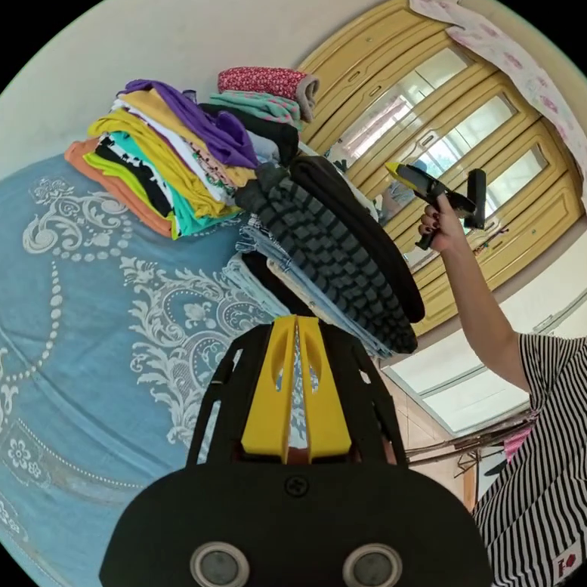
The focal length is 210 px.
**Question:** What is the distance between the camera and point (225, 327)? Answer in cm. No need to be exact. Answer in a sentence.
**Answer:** Relative to the camera, point (225, 327) sits at a depth of 35 cm.

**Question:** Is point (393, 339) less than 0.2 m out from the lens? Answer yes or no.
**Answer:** No

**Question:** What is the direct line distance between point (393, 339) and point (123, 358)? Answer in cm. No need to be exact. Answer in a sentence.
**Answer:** The 3D distance between point (393, 339) and point (123, 358) comes to 46 cm.

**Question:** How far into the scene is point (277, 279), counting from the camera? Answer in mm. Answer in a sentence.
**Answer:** From the lens, point (277, 279) is about 408 mm away.

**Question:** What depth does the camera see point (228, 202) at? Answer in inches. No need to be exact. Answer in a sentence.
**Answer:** The distance between the lens and point (228, 202) is 15 in.

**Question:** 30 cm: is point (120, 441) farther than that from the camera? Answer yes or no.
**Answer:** No

